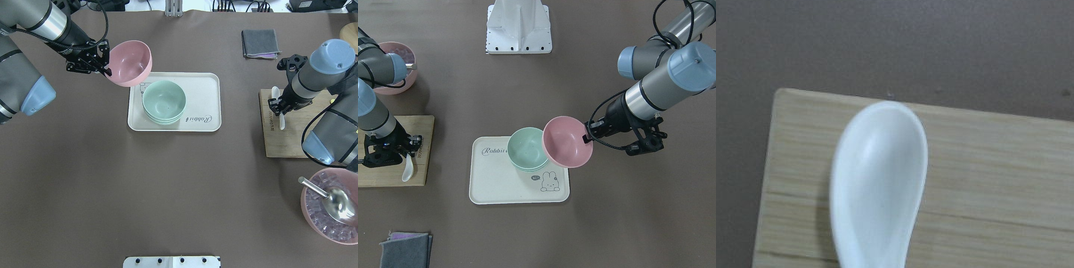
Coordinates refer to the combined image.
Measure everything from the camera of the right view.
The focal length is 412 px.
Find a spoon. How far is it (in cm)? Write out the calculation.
Location: (877, 200)
Edges: (830, 214), (913, 227)
Apparent span = √((913 - 830)² + (227 - 214)²) = 84 px
True span ≈ 3.0 cm
Depth = focal length · true span / apparent span = 412 · 3.0 / 84 = 14.7 cm
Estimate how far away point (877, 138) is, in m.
0.153
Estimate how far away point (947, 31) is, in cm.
17.8
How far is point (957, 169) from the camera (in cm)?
15.8
